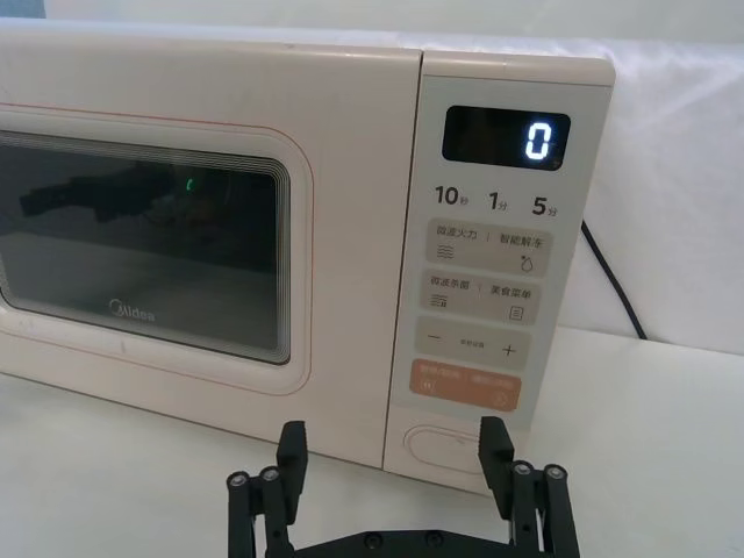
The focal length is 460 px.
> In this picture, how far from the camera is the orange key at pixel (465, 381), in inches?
Looks like 9.7 in.
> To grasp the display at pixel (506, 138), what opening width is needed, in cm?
2.3 cm or so.
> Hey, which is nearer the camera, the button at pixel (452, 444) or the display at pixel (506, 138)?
the display
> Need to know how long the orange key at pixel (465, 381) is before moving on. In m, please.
I'd say 0.058 m.
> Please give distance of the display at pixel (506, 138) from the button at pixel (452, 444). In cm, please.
Just about 16.9 cm.
